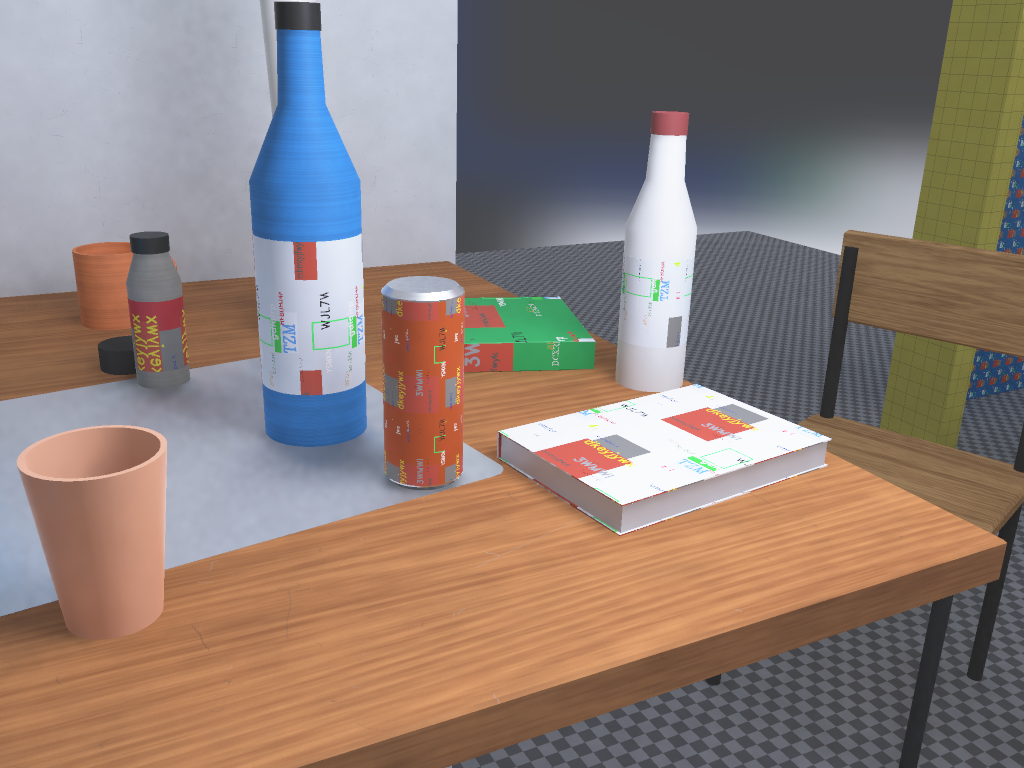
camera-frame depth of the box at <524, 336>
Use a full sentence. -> The box at <524, 336> appears at a camera distance of 86.4 cm.
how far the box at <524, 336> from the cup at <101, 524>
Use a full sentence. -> The box at <524, 336> and the cup at <101, 524> are 48.7 cm apart.
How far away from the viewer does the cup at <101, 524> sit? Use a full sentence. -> The camera's distance to the cup at <101, 524> comes out to 43.4 cm.
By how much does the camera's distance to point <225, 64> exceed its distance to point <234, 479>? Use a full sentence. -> Seen from the camera, point <225, 64> lies further off than point <234, 479> by about 44.9 cm.
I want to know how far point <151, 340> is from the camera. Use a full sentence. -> Point <151, 340> lies at roughly 77.5 cm from the camera.
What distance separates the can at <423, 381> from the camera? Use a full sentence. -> Seen from the camera, the can at <423, 381> lies at a depth of 59.3 cm.
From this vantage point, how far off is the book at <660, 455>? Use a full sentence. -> The distance from the camera to the book at <660, 455> is 63.6 cm.
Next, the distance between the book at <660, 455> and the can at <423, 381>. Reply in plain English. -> Straight-line distance, the book at <660, 455> to the can at <423, 381>: 16.9 cm.
